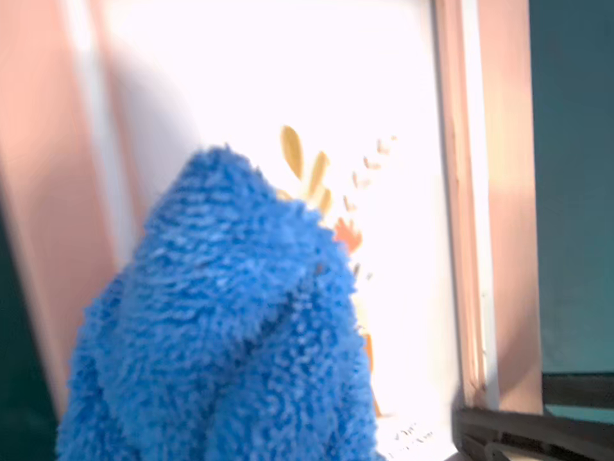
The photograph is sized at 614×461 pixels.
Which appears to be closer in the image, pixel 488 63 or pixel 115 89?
pixel 115 89

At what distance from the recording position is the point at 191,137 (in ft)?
0.33

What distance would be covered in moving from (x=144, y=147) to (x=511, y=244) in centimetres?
11.7

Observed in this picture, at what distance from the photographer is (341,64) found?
11.7 cm

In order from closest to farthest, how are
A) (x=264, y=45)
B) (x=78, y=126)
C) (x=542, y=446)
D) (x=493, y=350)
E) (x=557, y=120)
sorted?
(x=78, y=126) < (x=264, y=45) < (x=542, y=446) < (x=493, y=350) < (x=557, y=120)

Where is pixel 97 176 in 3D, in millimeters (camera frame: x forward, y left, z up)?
(88, 45, 11)

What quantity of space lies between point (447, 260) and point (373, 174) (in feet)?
0.13

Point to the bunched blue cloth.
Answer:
[226, 366]

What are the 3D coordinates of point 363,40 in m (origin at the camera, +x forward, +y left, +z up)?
(0.120, -0.015, 0.048)

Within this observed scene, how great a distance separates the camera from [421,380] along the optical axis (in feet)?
0.48

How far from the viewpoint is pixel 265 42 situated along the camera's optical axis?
0.11m

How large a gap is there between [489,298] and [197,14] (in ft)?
0.39

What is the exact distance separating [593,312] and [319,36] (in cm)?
16.7

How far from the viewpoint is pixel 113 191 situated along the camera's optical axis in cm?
9.1

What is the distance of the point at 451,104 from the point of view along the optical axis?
0.438ft

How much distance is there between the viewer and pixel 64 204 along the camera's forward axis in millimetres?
85

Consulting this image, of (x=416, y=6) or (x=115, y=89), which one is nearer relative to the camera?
(x=115, y=89)

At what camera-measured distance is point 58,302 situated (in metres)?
0.09
